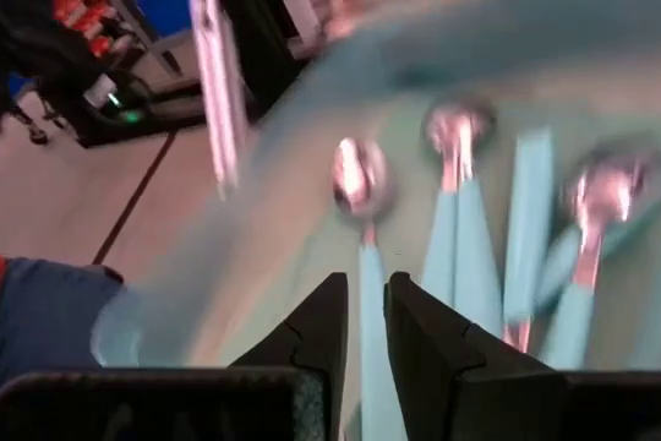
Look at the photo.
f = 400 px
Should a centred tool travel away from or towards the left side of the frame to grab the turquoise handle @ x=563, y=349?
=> Away from
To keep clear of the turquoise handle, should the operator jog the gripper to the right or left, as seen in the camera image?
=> Left
